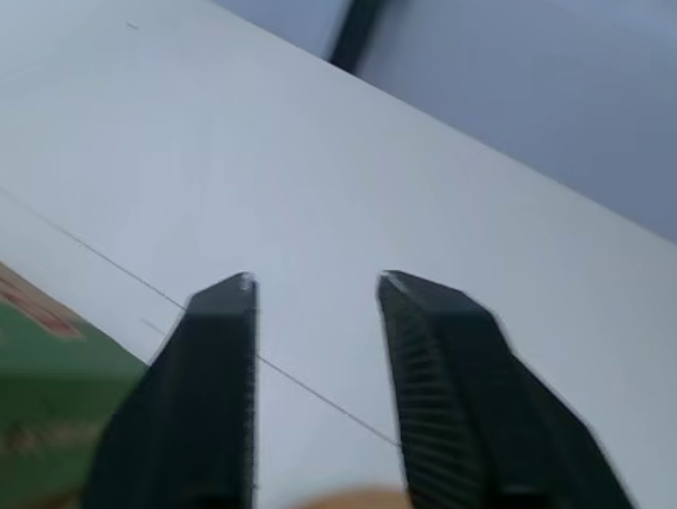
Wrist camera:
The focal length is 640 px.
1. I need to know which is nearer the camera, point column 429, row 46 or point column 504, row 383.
Point column 504, row 383
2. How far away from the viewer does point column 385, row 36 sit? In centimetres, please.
84.3 cm
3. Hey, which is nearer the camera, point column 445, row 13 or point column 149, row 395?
Point column 149, row 395
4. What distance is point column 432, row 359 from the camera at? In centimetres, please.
7.6 cm
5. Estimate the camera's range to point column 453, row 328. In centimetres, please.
7.7 cm
